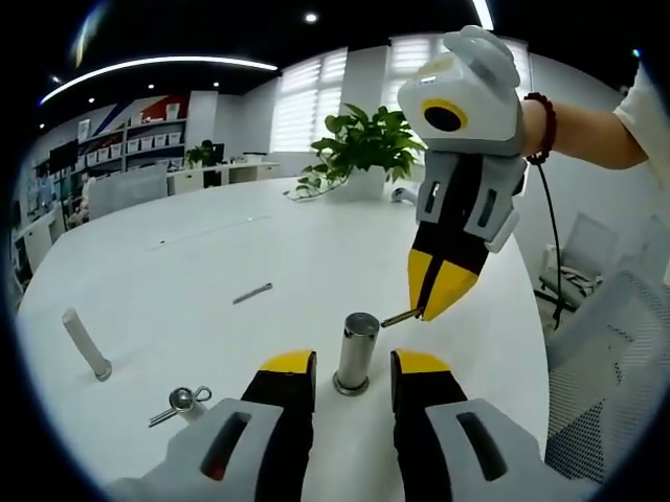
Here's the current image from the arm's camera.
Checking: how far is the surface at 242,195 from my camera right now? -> 0.704 meters
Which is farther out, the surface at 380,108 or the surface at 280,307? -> the surface at 380,108
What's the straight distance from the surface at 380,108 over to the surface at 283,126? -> 3.575 meters
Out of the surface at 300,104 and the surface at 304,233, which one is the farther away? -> the surface at 300,104
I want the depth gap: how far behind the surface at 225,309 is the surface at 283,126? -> 3.249 meters
